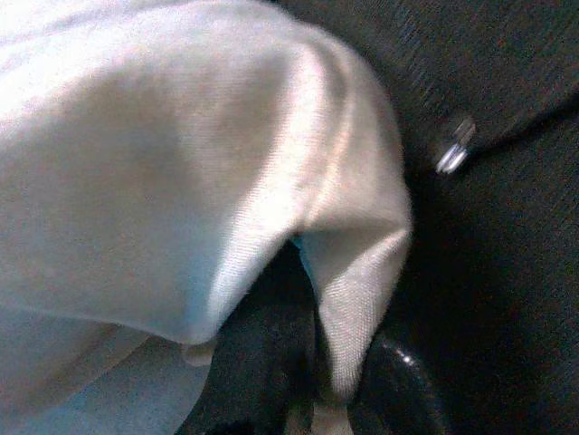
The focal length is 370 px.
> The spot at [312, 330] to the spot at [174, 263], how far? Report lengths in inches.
roughly 1.0 inches
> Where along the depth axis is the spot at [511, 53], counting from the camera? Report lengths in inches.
roughly 2.7 inches
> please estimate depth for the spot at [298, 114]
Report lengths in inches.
roughly 2.3 inches
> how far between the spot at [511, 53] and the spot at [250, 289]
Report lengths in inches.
roughly 2.6 inches
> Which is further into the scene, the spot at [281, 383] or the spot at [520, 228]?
the spot at [520, 228]
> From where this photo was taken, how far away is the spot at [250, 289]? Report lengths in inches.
roughly 2.4 inches
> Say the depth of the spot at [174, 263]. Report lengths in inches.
roughly 2.4 inches
